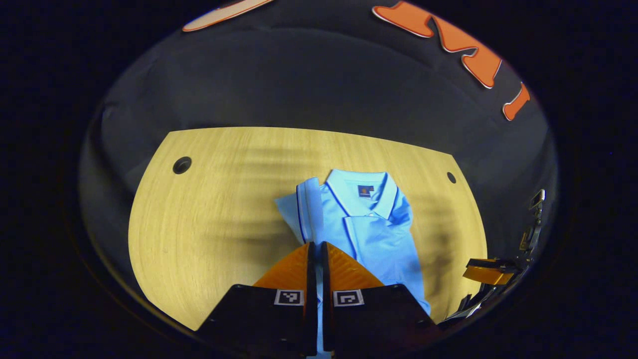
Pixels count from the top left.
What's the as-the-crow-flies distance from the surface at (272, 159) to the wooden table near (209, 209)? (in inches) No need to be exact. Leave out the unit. 8
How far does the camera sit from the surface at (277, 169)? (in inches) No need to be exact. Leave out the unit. 14
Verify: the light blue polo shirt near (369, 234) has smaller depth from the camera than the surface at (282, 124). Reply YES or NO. YES.
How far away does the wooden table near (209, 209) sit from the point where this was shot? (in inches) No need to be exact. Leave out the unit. 10
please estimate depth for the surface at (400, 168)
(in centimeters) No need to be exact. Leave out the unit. 43
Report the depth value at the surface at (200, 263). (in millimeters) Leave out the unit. 199
